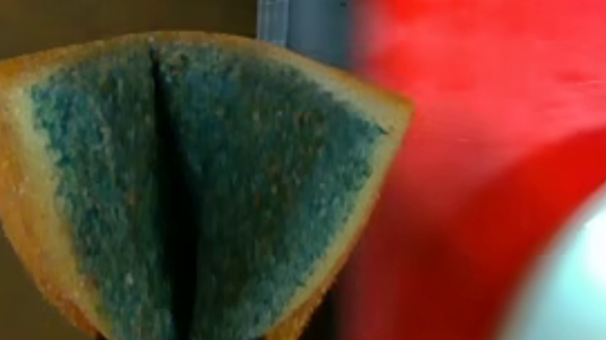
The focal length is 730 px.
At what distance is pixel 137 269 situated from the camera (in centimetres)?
7.7

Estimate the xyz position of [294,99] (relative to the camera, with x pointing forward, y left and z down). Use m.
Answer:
(0.087, 0.001, -0.008)

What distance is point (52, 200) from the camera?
7.7 cm

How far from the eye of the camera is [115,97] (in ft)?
0.269

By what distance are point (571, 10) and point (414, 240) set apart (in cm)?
8.1

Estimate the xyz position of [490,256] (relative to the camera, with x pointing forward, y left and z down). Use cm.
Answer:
(20.9, -4.9, 2.2)

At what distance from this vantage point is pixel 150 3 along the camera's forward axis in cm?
17.6

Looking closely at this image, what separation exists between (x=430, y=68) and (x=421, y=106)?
1.1 centimetres

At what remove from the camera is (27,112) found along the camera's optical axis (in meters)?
0.078

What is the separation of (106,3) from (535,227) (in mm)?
131

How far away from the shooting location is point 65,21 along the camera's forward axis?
6.62 inches

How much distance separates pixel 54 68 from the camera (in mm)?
82

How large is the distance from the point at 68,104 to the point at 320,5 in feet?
0.343

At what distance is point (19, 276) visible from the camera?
166 mm

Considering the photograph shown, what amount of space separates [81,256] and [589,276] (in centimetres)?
17.2

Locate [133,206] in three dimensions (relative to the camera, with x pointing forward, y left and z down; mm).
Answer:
(79, 19, 4)

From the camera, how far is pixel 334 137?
3.40 inches
